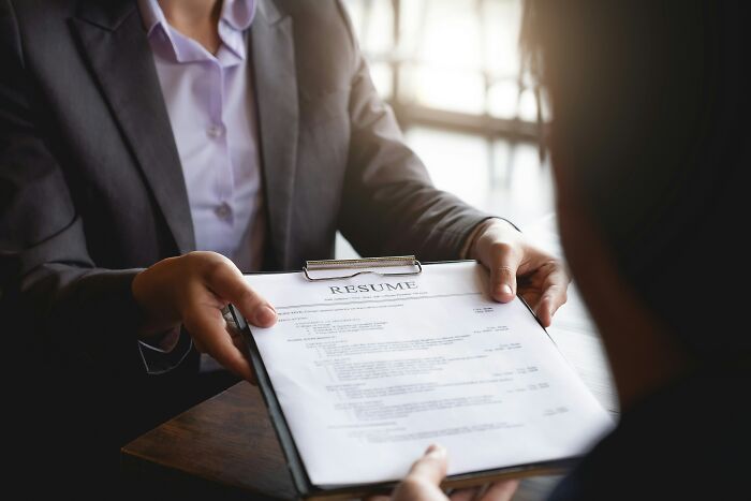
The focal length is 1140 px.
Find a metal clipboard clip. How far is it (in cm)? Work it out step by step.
Location: (362, 267)
Edges: (303, 269), (421, 264)
Apparent size = sqrt((421 - 303)^2 + (269 - 264)^2) = 118 px
Real size ≈ 9.5 cm
Distance = focal length * real size / apparent size = 1140 * 9.5 / 118 = 91.8 cm
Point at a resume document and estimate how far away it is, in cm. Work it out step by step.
Location: (417, 374)
Edges: (256, 345), (604, 410)
Apparent size = sqrt((604 - 256)^2 + (410 - 345)^2) = 354 px
Real size ≈ 24.4 cm
Distance = focal length * real size / apparent size = 1140 * 24.4 / 354 = 78.6 cm
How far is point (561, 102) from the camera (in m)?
0.61
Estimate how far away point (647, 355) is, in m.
0.61
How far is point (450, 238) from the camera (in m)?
1.07
